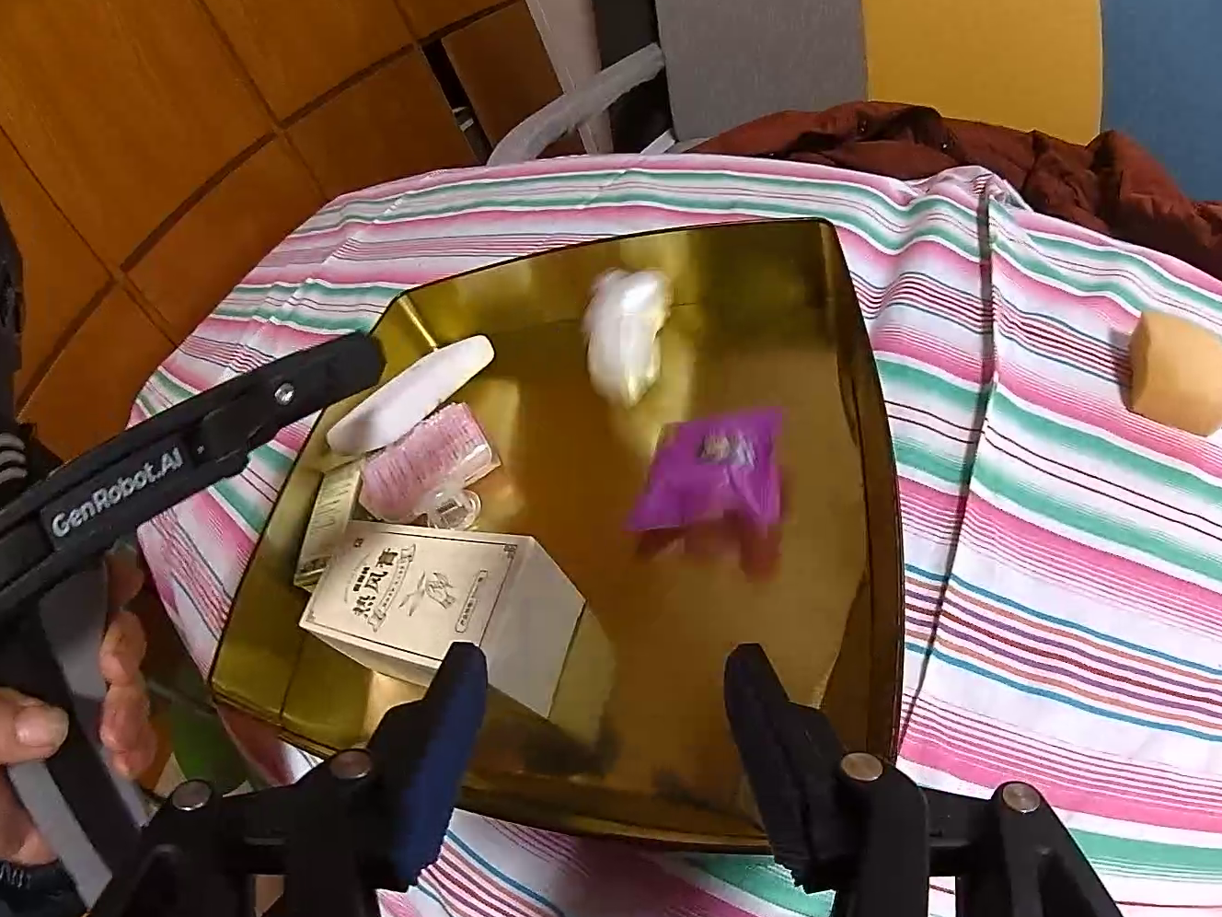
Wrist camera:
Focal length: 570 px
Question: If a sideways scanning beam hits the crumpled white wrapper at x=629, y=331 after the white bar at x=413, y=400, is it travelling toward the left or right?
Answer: right

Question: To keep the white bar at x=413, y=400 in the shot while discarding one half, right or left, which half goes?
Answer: right

